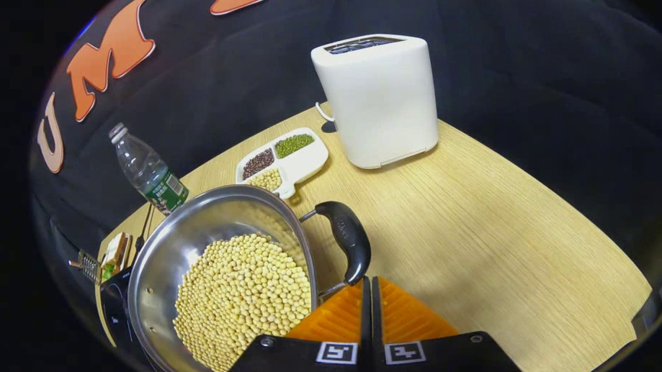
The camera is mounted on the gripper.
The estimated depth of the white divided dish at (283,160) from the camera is 34.5 cm.
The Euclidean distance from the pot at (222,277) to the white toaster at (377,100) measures 26.6 cm.
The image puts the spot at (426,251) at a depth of 17.3 cm.
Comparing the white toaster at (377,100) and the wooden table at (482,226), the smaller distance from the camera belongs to the wooden table.
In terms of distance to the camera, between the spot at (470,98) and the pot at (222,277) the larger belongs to the spot at (470,98).
